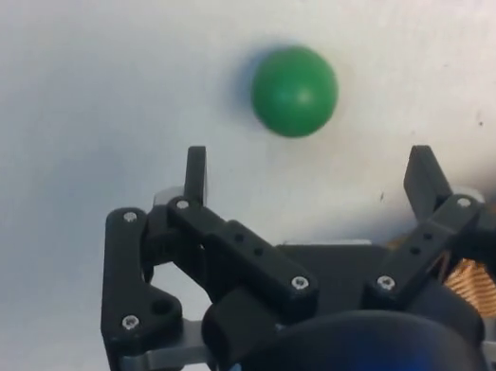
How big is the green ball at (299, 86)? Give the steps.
Physical size ≈ 4.0 cm
Edges: (263, 122), (325, 61)
Apparent size = sqrt((325 - 263)^2 + (122 - 61)^2) = 87 px
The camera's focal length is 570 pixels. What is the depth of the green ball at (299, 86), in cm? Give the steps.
Distance from the camera = focal length * physical size / apparent size = 570 * 4.0 / 87 = 26.2 cm
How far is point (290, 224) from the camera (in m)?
0.370
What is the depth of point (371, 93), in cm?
31.2
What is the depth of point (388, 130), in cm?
32.7
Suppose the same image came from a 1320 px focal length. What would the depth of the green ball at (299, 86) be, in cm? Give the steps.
Distance from the camera = focal length * physical size / apparent size = 1320 * 4.0 / 87 = 60.7 cm
